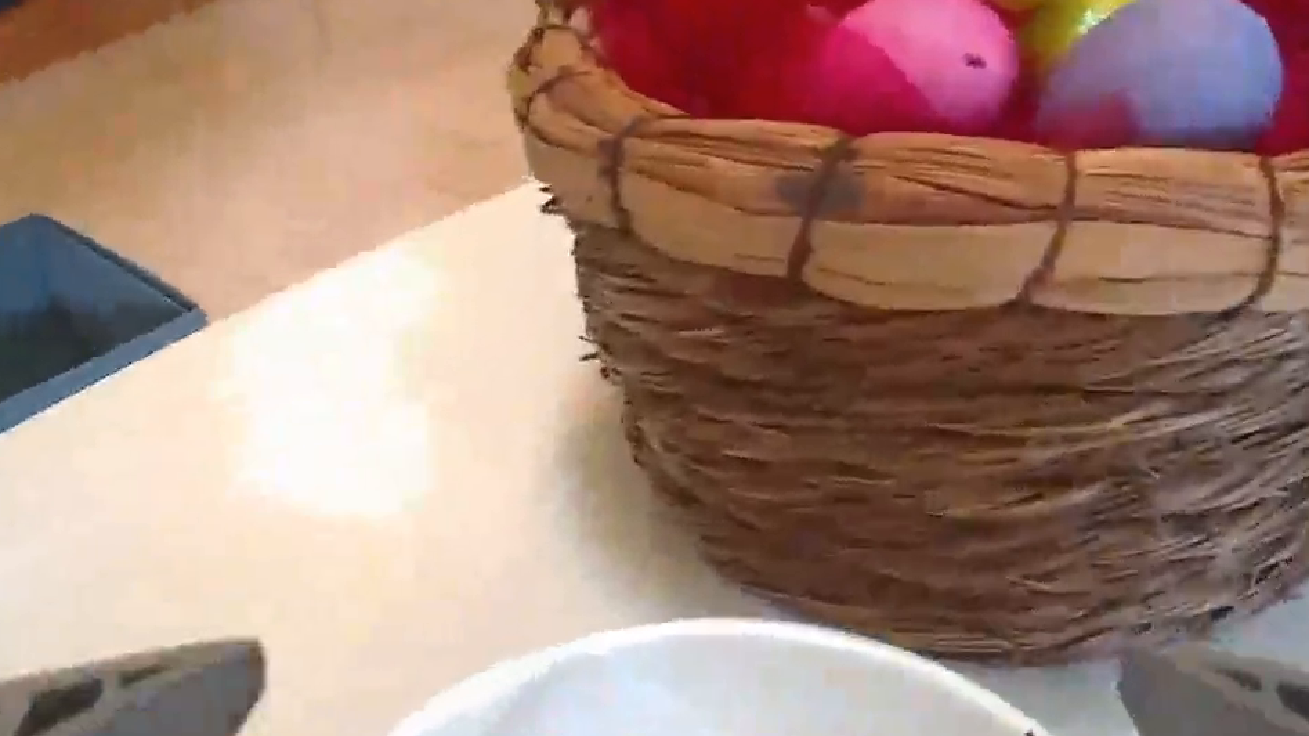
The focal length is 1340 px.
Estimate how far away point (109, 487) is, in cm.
36.5
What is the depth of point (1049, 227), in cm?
22.6
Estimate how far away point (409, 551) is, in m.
0.341
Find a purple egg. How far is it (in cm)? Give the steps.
Location: (1175, 67)
Edge pixels: (1056, 67), (1282, 67)
Span in pixels = 1282 - 1056 = 226 px
Actual span: about 4.5 cm
Depth = focal length * actual span / span in pixels = 1340 * 4.5 / 226 = 26.7 cm
